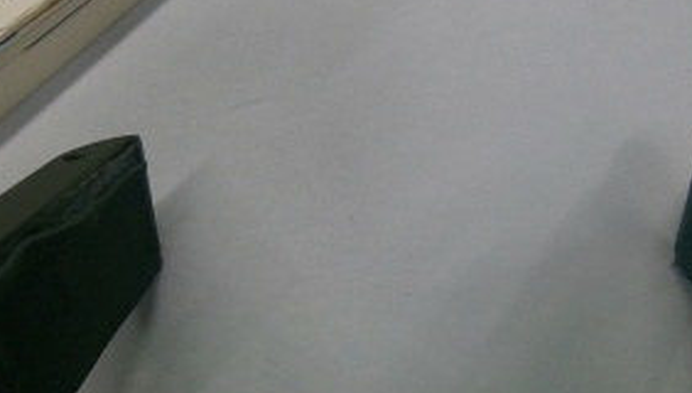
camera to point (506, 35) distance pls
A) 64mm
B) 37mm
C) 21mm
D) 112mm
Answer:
D
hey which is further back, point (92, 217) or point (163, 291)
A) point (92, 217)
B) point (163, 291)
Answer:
B
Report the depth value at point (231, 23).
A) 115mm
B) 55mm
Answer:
A
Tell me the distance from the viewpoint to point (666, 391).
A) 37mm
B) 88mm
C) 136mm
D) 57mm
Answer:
B
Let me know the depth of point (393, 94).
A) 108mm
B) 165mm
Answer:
A
